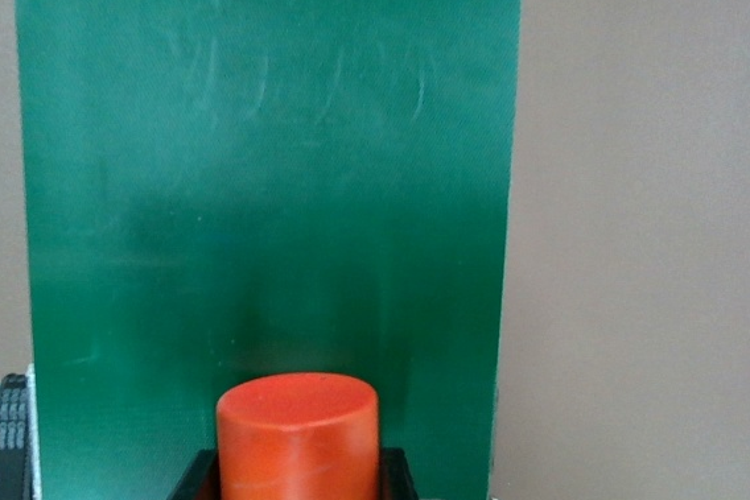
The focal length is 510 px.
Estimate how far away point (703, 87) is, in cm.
25.2
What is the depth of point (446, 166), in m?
0.159
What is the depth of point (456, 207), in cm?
16.4
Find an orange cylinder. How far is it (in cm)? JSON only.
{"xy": [299, 441], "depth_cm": 12.4}
